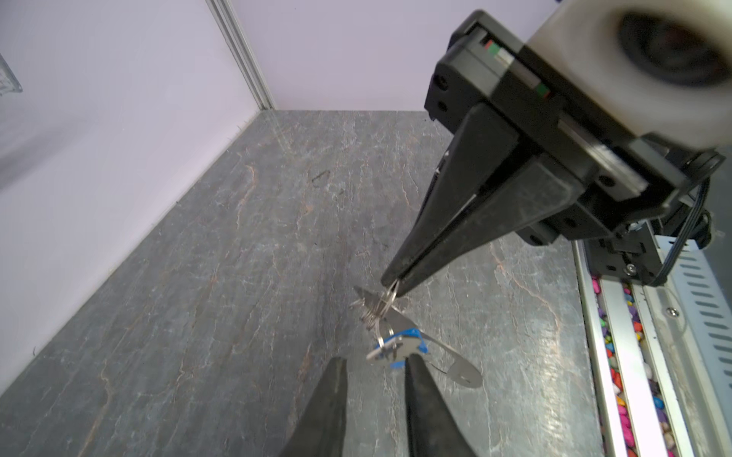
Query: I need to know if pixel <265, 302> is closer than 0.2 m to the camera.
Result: No
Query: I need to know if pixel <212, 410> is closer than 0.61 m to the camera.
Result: Yes
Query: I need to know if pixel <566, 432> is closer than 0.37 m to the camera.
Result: Yes
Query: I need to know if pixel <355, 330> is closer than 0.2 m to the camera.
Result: No
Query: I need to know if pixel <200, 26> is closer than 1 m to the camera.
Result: Yes
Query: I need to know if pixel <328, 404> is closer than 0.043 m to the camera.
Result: No
